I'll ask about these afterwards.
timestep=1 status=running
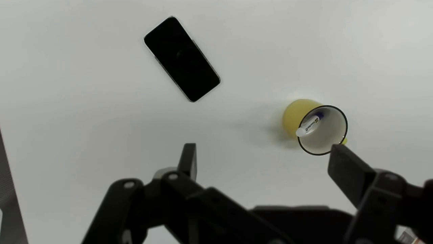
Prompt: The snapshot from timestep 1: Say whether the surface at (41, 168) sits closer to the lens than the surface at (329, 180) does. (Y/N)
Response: Y

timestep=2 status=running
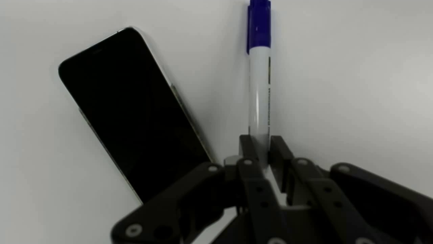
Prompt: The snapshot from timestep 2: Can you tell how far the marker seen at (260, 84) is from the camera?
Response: ~17.3cm

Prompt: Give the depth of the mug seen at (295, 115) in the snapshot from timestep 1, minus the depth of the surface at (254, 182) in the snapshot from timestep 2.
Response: 36.4cm

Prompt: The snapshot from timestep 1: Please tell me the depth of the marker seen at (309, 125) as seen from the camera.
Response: ~44.1cm

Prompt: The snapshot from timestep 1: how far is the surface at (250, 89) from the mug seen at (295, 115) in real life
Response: ~9.9cm

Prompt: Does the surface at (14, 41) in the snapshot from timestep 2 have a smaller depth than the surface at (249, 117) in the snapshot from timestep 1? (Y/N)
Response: Y

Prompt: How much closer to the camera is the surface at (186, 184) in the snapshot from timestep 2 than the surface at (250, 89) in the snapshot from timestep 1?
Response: 38.8cm

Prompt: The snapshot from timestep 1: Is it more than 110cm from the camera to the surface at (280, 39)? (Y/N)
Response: N

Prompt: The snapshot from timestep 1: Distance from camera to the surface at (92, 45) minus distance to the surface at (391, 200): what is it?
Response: ~34.3cm

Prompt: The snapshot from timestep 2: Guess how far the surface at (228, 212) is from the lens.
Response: ~22.8cm

